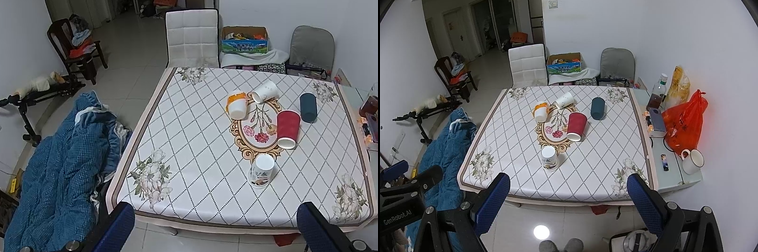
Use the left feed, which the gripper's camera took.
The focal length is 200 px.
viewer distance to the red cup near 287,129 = 61cm
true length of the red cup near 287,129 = 13cm
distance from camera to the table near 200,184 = 57cm
